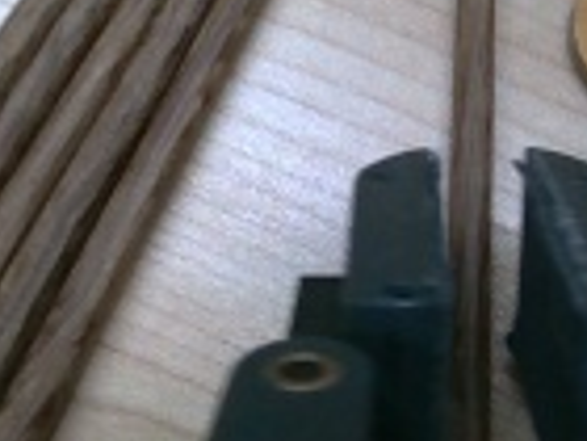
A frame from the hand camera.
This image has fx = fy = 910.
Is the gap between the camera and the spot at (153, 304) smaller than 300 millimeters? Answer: yes
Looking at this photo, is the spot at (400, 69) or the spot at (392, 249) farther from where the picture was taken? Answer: spot at (400, 69)
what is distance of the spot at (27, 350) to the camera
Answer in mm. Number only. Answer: 117
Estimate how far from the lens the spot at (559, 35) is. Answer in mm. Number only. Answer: 124
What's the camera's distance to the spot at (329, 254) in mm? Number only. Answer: 119
